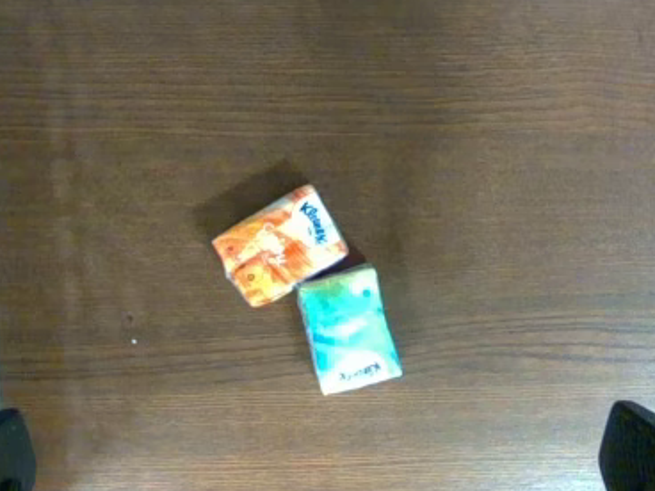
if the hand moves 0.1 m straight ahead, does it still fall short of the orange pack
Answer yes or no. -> Yes.
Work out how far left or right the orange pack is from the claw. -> Left by 0.026 m.
